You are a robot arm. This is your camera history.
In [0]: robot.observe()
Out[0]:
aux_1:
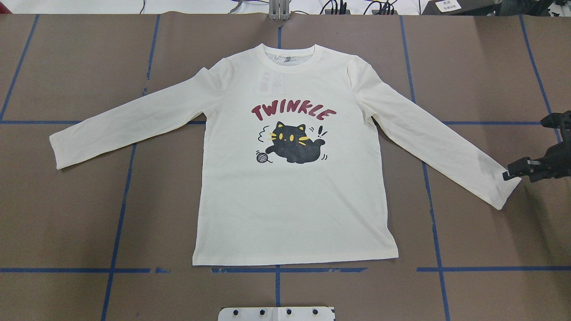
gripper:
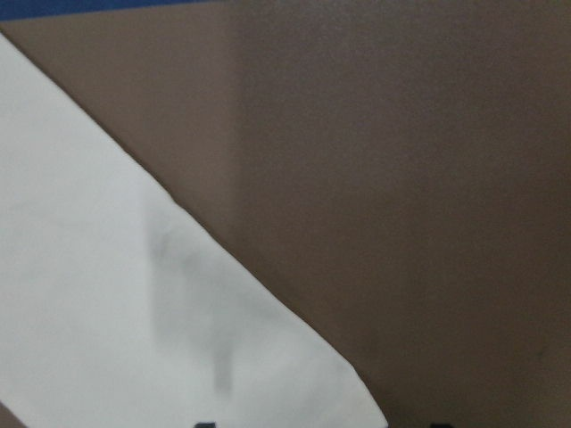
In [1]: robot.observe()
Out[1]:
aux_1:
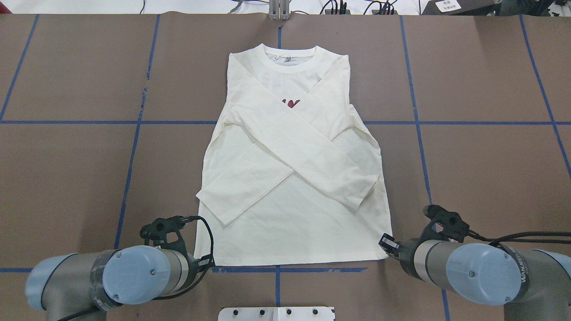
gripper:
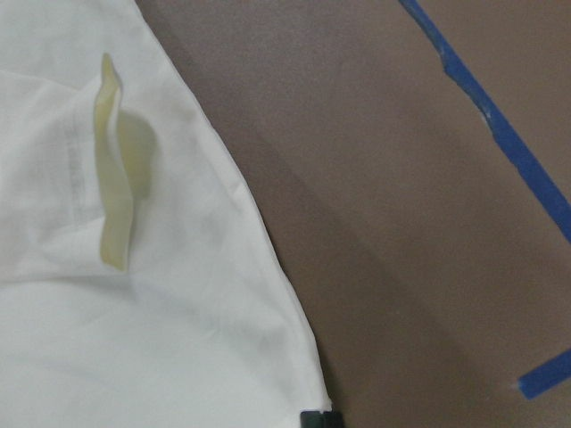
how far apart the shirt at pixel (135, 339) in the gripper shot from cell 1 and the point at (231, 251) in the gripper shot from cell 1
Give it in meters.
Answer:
0.069 meters
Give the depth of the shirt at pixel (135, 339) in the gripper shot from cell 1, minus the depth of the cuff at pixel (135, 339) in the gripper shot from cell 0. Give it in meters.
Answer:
0.030 meters
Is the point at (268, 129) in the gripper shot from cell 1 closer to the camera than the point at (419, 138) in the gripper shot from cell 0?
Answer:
no
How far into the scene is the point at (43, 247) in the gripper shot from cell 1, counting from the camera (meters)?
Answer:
0.214 meters
